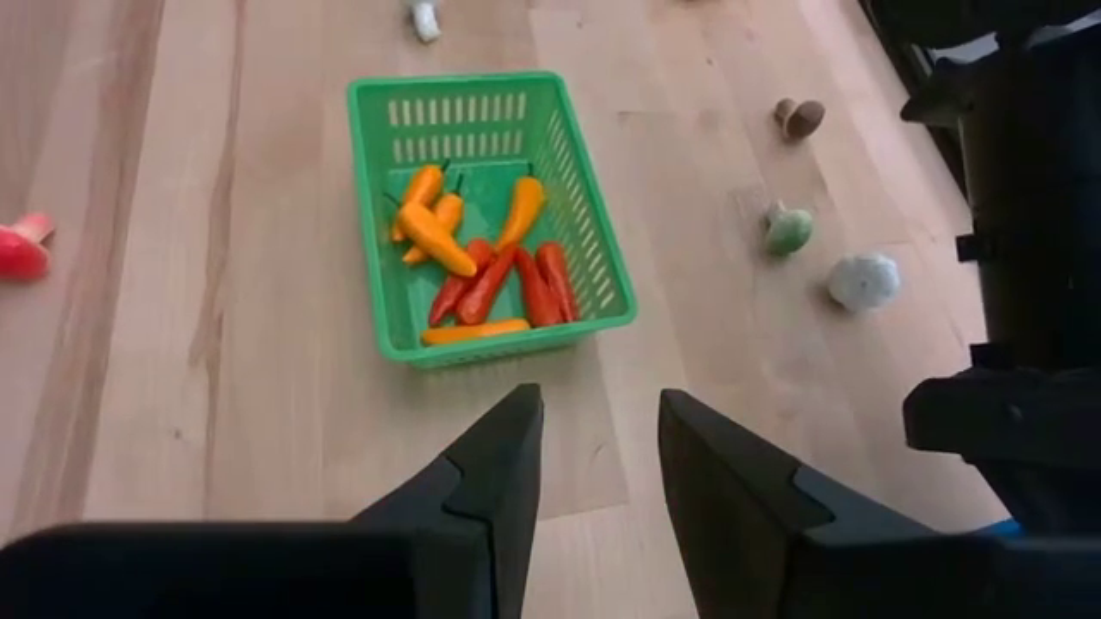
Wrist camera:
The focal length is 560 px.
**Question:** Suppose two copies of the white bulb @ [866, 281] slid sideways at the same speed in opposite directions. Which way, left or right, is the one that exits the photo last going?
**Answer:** left

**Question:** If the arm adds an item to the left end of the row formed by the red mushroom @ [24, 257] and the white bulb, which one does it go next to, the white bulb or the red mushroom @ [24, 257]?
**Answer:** the red mushroom

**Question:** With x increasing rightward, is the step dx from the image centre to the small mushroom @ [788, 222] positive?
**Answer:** yes

